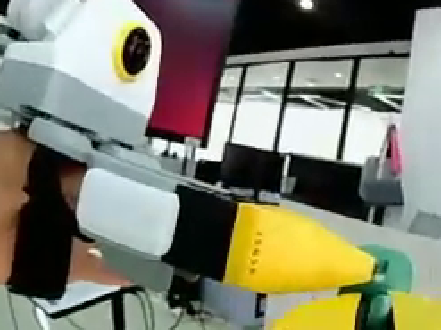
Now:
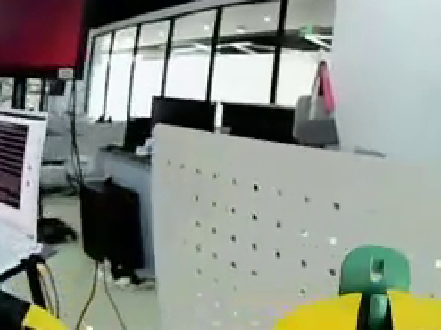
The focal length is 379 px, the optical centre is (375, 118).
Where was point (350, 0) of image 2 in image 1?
[421, 68]
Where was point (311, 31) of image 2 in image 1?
[381, 90]
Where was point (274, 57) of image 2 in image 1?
[343, 114]
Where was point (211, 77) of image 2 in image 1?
[280, 127]
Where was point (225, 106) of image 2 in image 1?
[293, 157]
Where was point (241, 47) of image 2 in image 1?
[312, 99]
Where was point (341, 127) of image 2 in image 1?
[406, 190]
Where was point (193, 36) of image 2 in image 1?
[264, 84]
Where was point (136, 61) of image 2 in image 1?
hidden
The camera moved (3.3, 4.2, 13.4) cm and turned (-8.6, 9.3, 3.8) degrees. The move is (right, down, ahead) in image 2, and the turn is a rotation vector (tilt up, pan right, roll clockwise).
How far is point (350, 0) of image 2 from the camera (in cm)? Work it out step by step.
Match in image 1: (421, 68)
Lens distortion: too large to triangulate
Depth by eye ~ 280.1 cm
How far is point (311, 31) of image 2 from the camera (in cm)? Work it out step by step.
Match in image 1: (381, 90)
Lens distortion: small
Without the rotation = (381, 90) rotated by (8.6, -9.3, -3.8) degrees = (315, 33)
Shift in x = 315 - 311 = 4 px, too small to triangulate
Depth by eye ~ 378.7 cm
